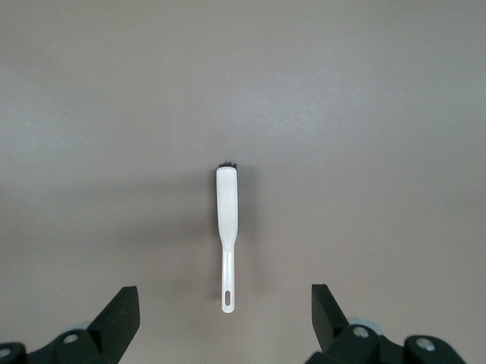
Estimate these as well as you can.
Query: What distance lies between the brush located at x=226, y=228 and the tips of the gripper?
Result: 16.3 in.
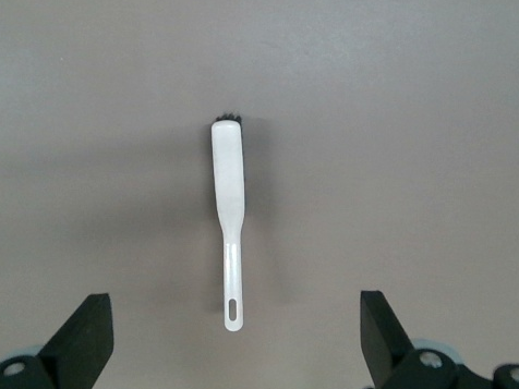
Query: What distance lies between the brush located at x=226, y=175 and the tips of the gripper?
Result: 15.9 in.
